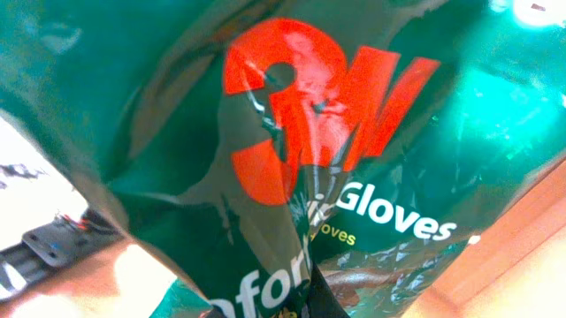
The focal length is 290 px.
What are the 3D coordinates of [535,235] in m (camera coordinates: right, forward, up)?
(0.664, 0.740, -0.202)

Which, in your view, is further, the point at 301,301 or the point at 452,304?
the point at 452,304

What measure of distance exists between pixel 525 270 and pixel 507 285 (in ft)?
0.197

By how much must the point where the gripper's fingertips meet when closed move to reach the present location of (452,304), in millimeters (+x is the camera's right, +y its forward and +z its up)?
(507, 743, -397)

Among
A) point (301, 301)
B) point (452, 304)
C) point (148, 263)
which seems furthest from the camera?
point (452, 304)

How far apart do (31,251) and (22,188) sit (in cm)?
13.6

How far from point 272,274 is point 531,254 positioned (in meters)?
0.966

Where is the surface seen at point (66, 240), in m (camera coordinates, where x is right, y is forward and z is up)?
(-0.275, 0.365, -0.107)

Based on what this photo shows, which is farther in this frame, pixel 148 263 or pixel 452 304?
pixel 452 304

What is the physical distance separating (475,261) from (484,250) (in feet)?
0.129

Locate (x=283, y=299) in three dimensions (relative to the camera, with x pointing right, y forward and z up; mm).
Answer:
(1, 70, -34)

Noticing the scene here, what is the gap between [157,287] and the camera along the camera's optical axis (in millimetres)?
413

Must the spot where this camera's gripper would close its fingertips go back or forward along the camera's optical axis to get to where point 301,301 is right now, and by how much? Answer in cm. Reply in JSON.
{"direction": "back", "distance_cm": 3.2}

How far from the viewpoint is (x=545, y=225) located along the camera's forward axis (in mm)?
732

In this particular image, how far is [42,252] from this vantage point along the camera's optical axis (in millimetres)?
339

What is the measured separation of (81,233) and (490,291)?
3.175 ft

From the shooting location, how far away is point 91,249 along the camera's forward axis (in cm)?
38.5

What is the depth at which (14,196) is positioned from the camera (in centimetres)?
40.1

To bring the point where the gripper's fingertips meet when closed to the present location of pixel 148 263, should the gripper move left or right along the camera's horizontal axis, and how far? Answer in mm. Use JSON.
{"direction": "left", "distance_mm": 202}

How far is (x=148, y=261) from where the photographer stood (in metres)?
0.439

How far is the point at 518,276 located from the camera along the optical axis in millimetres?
743

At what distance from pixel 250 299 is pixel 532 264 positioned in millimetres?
967

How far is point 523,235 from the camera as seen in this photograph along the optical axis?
29.55 inches

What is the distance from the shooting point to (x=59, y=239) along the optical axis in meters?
0.361

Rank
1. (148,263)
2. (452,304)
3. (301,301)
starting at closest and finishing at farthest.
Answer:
(301,301)
(148,263)
(452,304)
